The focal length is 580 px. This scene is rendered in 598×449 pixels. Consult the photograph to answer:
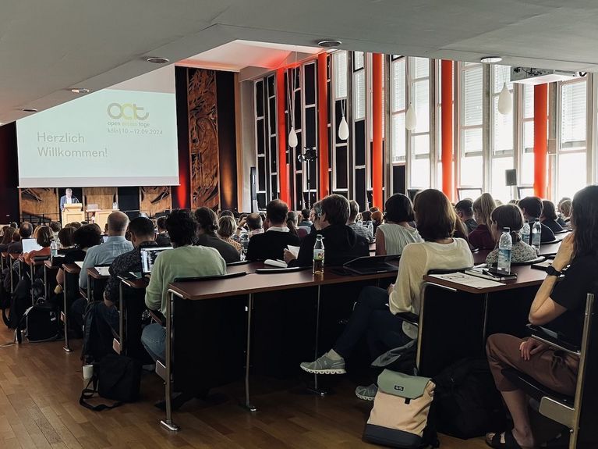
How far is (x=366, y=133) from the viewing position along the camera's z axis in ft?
43.4

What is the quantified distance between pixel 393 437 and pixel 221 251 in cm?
214

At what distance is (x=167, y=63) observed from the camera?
15.2 feet

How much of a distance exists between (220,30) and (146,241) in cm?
153

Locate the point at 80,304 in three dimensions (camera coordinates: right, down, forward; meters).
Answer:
(-1.83, 0.67, 4.88)

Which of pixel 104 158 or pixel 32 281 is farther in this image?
pixel 104 158

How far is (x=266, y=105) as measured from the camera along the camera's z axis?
17.4 m

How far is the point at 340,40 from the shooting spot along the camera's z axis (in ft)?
13.3

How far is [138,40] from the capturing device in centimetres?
389

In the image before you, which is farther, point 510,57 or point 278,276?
point 510,57

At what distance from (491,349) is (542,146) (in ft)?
24.9

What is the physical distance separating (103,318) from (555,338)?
2.98 meters

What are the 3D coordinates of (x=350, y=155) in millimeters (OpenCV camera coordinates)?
(1221, -1647, 13789)

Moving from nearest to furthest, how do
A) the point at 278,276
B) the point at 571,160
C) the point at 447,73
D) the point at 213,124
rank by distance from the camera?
the point at 278,276 < the point at 571,160 < the point at 447,73 < the point at 213,124

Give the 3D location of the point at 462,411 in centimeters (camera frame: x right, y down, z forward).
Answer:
(84, 97, 300)

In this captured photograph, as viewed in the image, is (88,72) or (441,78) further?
(441,78)

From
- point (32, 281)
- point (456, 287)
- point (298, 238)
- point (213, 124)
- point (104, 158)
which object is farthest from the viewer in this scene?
point (213, 124)

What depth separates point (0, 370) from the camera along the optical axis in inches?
174

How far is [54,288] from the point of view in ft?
18.0

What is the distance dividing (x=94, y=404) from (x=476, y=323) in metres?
2.40

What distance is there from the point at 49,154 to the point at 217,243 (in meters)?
10.8

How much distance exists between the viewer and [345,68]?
13961mm

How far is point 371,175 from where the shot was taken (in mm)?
13141
